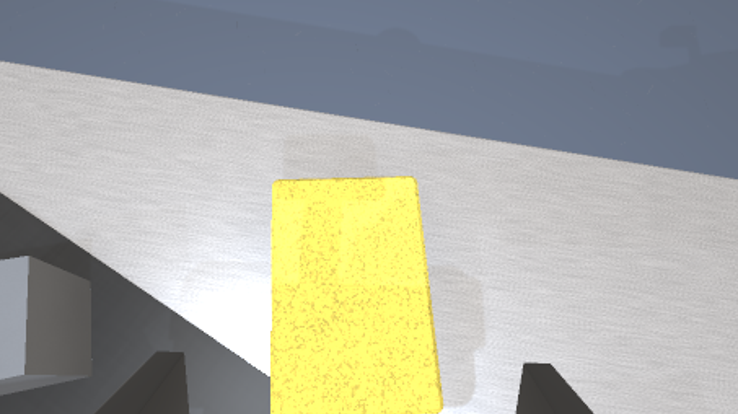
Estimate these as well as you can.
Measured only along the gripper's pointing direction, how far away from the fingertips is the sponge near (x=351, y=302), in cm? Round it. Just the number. 7
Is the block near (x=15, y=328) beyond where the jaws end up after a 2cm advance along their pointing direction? Yes.
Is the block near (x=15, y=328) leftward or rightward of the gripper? left
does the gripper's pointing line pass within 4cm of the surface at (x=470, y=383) No.
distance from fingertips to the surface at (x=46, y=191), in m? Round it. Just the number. 0.21
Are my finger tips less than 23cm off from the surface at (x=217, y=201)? Yes.
